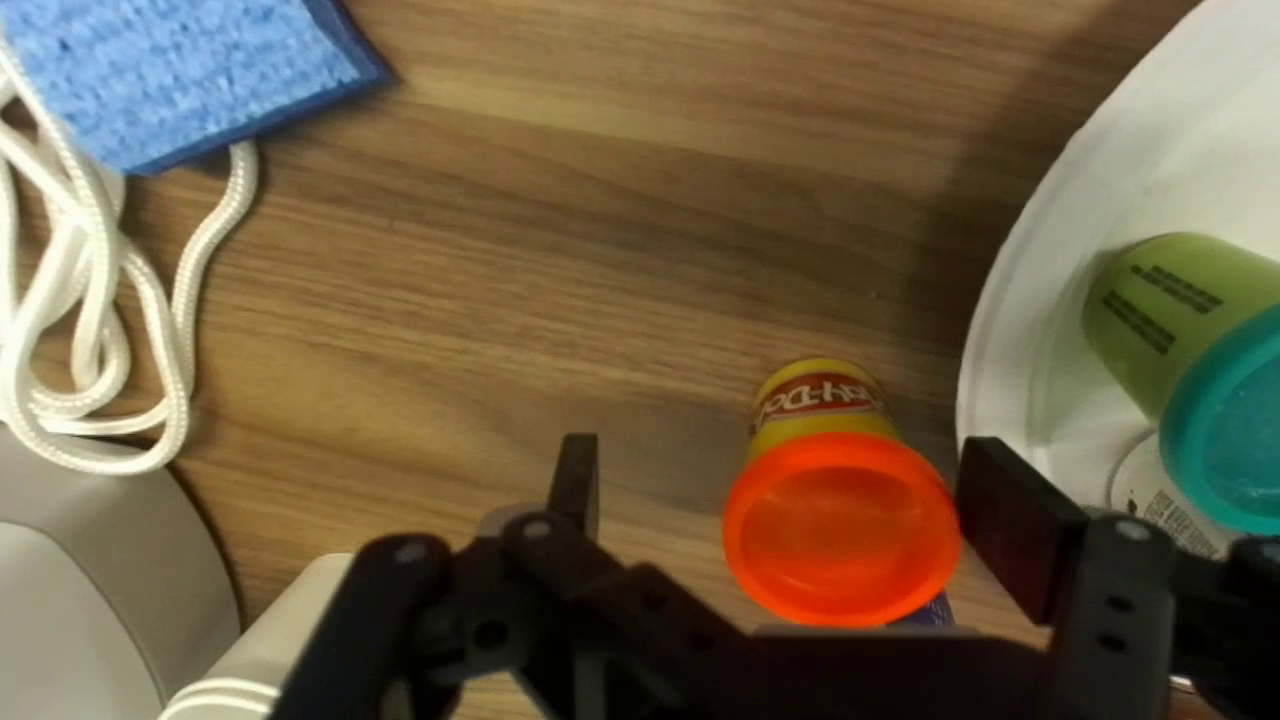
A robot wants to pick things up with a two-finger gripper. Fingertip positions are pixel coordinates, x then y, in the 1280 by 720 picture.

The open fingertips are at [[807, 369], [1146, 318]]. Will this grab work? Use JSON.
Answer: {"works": false, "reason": "finger_hits_object"}

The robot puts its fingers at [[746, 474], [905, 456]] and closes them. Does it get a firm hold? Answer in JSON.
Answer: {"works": false, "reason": "too_narrow"}

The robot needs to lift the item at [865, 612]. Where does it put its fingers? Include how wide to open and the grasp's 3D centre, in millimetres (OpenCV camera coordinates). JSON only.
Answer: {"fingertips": [[683, 480], [977, 444]], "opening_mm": 72, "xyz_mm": [45, 24, 184]}

